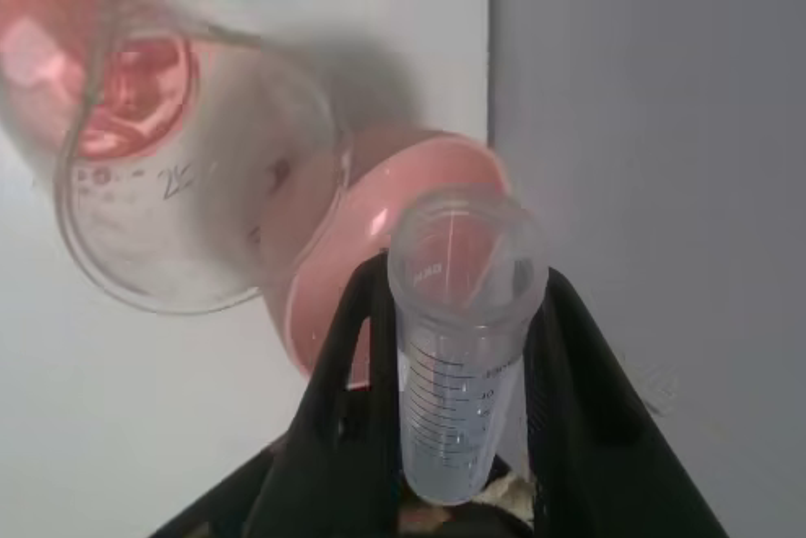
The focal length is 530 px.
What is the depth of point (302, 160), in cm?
26.2
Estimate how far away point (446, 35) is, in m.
0.301
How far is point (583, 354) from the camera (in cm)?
9.4
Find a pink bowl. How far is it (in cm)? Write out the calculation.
Pixel: (407, 152)
Opposite edges: (271, 313), (463, 137)
Apparent size = sqrt((463 - 271)^2 + (313 - 137)^2) = 260 px
Physical size ≈ 11.8 cm
Distance from the camera = focal length * physical size / apparent size = 530 * 11.8 / 260 = 24.1 cm
